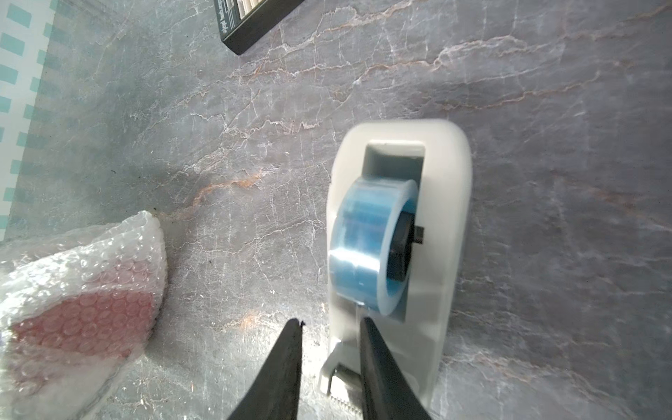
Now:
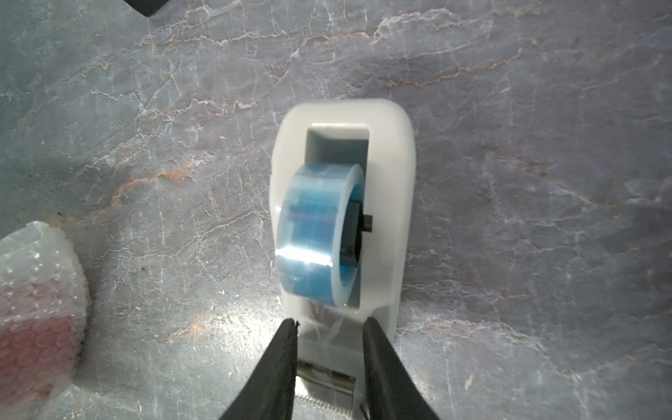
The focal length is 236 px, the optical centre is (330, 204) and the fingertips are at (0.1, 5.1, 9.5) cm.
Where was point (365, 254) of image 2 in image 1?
[414, 265]
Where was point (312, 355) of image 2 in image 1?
[352, 362]
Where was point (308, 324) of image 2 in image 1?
[350, 331]
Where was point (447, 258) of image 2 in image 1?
[505, 287]
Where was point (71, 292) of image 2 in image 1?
[156, 273]
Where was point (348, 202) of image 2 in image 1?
[399, 213]
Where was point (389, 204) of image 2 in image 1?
[441, 217]
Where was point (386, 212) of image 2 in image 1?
[438, 225]
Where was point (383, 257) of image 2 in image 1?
[432, 268]
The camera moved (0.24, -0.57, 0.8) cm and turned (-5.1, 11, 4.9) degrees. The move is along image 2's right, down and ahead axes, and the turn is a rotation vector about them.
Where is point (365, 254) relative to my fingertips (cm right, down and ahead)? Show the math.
In image 1: (414, 265)
Lens distortion: small
Without the rotation = (414, 265) rotated by (5.1, -11, -4.9) degrees = (368, 236)
Disparity in y = 236 - 254 = -18 px
Pixels from centre = 236 - 204 = 32 px
Depth = (focal length * move down - pixels from centre * move ahead) / disparity = (236 * (-0.57) - 32 * 0.8) / (-18) = (-134.52 - 25.6) / (-18) = -160.12 / (-18) = 8.9 cm
Right of the camera = (x - centre x) * depth / focal length = (365 - 330) * 8.9 / 236 = 1.3 cm
Down from the camera = (y - centre y) * depth / focal length = (254 - 204) * 8.9 / 236 = 1.9 cm
From the fingertips = (right, down, depth) - fingertips = (1.3, 1.9, 8.9) - (0.1, 5.1, 9.5) = (1.2, -3.2, -0.6) cm
Between the fingers? no
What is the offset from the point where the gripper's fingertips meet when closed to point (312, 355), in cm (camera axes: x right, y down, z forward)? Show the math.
In image 1: (352, 362)
Lens distortion: small
Without the rotation = (352, 362) rotated by (5.1, -11, -4.9) degrees = (318, 332)
Disparity in y = 332 - 355 = -23 px
Pixels from centre = 332 - 204 = 128 px
Depth = (focal length * move down - pixels from centre * move ahead) / disparity = (236 * (-0.57) - 128 * 0.8) / (-23) = (-134.52 - 102.4) / (-23) = -236.92 / (-23) = 10.3 cm
Right of the camera: about -0.8 cm
Down from the camera: about 6.2 cm
From the fingertips = (right, down, depth) - fingertips = (-0.8, 6.2, 10.3) - (0.1, 5.1, 9.5) = (-0.9, 1.1, 0.8) cm
Between the fingers? maybe
